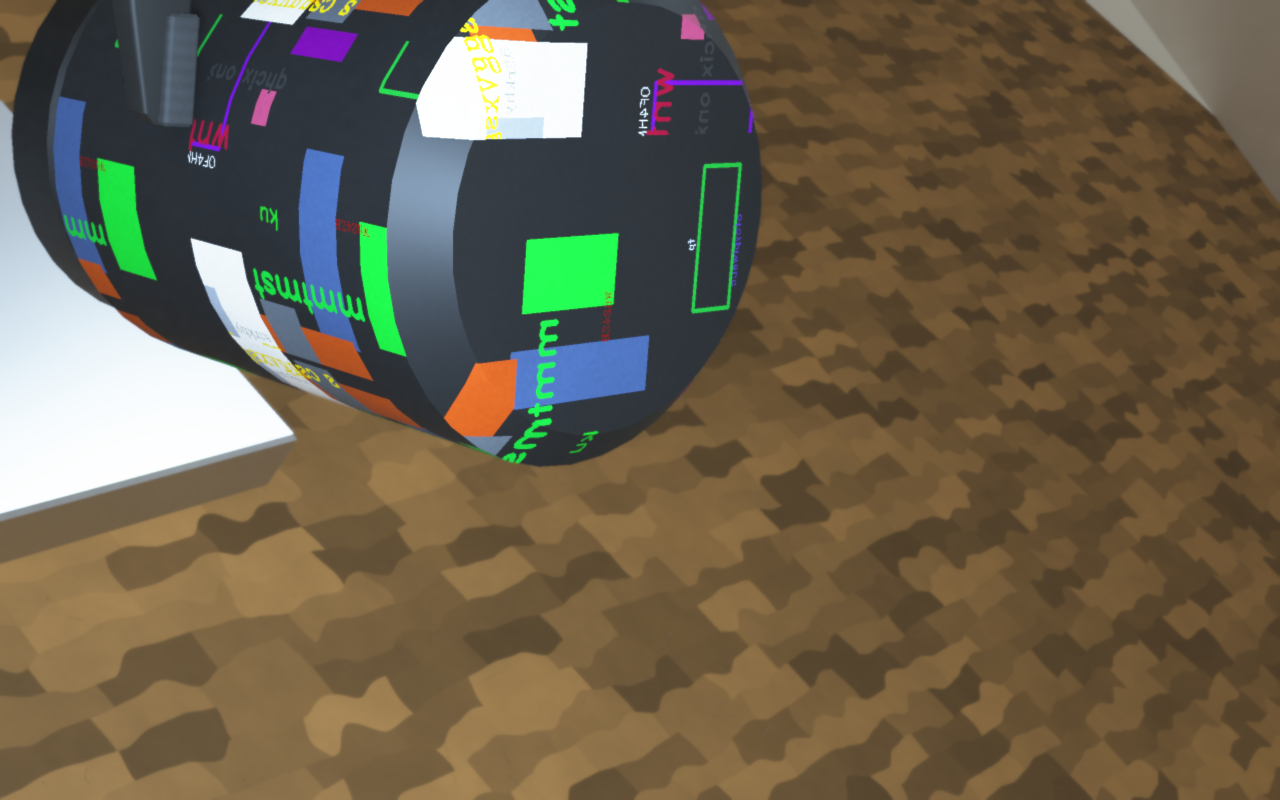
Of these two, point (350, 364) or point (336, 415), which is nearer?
point (350, 364)

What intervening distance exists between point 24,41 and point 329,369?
2.01m

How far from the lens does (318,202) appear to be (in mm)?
273

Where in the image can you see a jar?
(415, 204)

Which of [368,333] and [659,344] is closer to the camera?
[368,333]

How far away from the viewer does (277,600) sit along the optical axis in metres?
1.75

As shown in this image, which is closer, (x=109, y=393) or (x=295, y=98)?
(x=295, y=98)

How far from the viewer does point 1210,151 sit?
458.6 centimetres

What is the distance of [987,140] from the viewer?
3.75 meters

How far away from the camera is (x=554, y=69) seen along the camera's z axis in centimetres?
27.0

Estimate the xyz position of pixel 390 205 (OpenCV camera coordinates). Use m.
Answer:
(-0.032, -0.025, 0.263)

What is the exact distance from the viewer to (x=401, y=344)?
27.0cm

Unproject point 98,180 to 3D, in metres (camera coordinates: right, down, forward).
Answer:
(-0.082, -0.033, 0.311)

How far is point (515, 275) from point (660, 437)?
2034 millimetres

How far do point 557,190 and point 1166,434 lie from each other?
302.0 cm

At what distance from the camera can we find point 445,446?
205.5 cm

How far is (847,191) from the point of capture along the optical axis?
3174mm

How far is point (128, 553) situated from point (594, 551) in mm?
535
